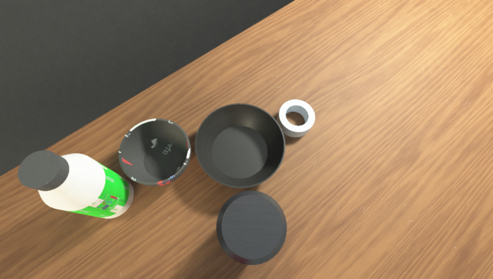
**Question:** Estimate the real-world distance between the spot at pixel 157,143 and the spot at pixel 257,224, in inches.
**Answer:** Around 8 inches.

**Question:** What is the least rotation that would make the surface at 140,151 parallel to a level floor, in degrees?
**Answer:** Around 54 deg.

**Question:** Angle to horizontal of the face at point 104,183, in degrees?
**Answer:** Around 89 deg.

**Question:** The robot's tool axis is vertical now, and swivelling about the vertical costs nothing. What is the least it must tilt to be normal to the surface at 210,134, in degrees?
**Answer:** Around 57 deg.

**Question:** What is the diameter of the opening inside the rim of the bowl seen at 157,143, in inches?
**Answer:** Around 3 inches.

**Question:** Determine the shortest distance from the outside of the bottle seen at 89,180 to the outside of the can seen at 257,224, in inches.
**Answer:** Around 5 inches.

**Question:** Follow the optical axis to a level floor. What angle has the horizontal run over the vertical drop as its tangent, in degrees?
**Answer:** Around 22 deg.

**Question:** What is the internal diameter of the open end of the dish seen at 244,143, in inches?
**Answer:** Around 4 inches.

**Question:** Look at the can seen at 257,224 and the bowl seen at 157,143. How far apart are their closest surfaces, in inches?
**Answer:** Around 3 inches.

